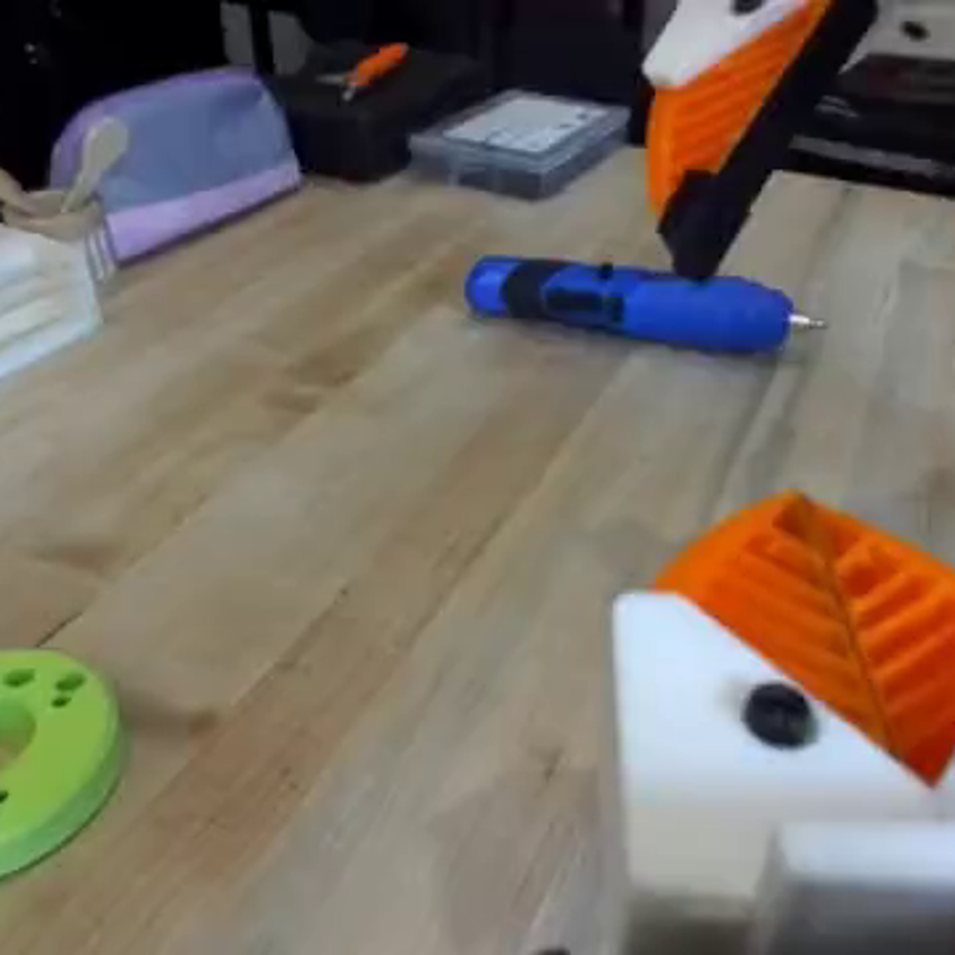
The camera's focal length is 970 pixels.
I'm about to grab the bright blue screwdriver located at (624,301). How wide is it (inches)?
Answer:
1.7 in
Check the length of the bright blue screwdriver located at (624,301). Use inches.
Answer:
9.1 in
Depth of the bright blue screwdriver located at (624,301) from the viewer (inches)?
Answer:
23.6 in
